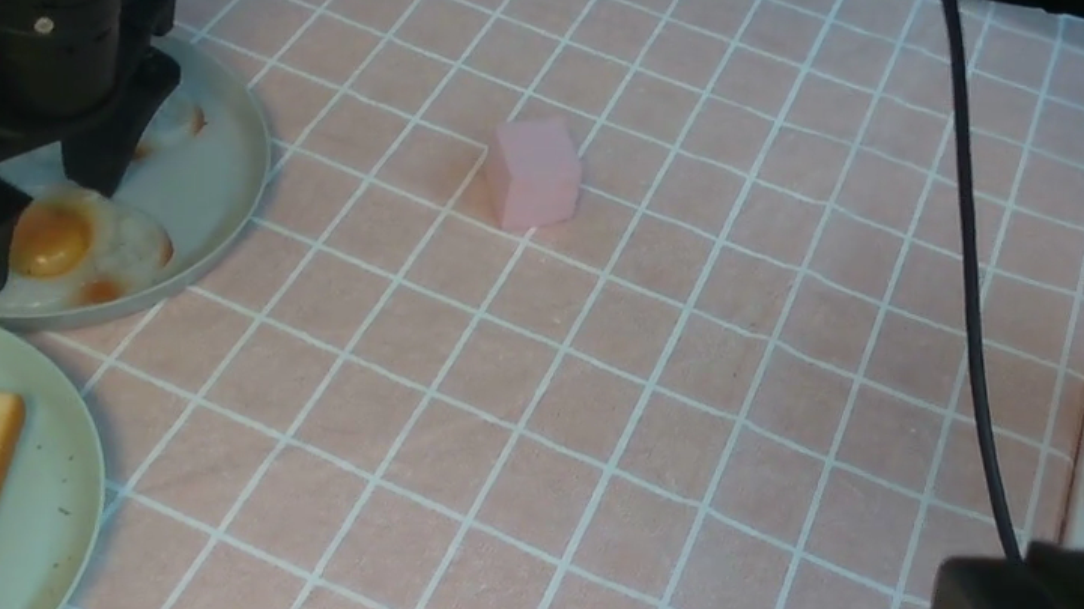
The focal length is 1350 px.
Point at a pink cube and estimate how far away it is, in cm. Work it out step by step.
Position in the image: (528, 148)
Endpoints: (523, 122), (545, 225)
Apparent size = √((545 − 523)² + (225 − 122)²) = 105 px
Real size ≈ 5.1 cm
Depth = focal length × real size ÷ apparent size = 1350 × 5.1 ÷ 105 = 65.6 cm
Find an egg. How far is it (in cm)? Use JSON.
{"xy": [87, 242], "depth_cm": 59.4}
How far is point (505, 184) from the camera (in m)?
0.62
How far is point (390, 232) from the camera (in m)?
0.64
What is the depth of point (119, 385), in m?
0.56
